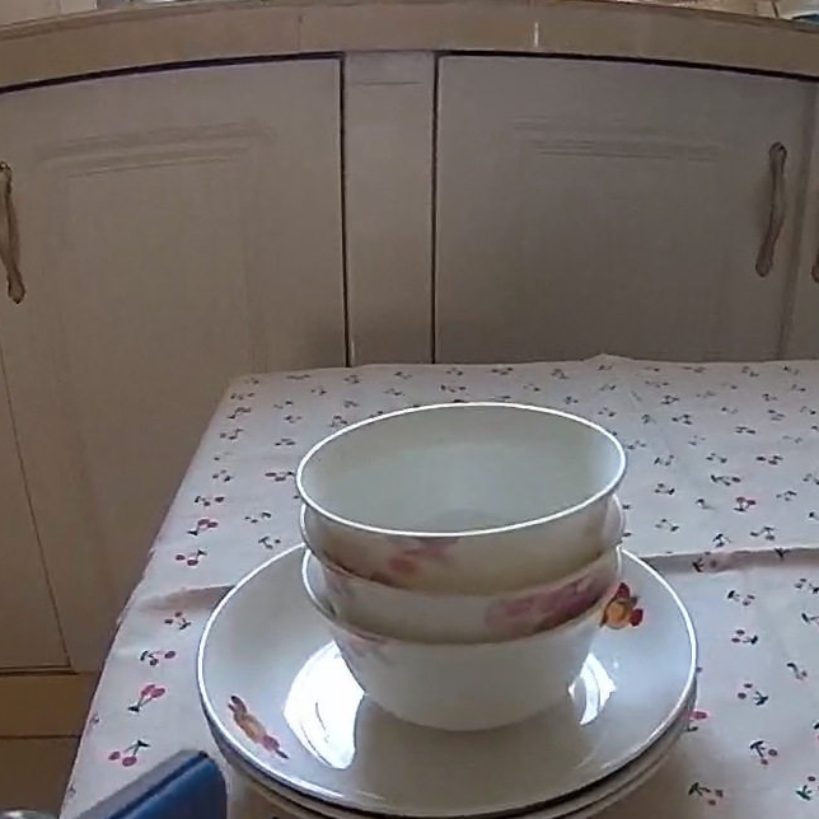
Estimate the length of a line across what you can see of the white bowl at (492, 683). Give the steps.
Actual size ≈ 8.3 cm
Edges: (333, 638), (580, 670)
Apparent size = √((580 − 333)² + (670 − 638)²) = 249 px
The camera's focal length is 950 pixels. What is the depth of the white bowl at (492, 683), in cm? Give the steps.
Distance = focal length × actual size ÷ apparent size = 950 × 8.3 ÷ 249 = 31.7 cm
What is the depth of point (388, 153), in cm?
83.8
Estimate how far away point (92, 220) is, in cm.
81.3
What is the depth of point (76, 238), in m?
0.82
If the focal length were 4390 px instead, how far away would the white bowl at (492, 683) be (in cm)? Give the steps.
Distance = focal length × actual size ÷ apparent size = 4390 × 8.3 ÷ 249 = 146.3 cm
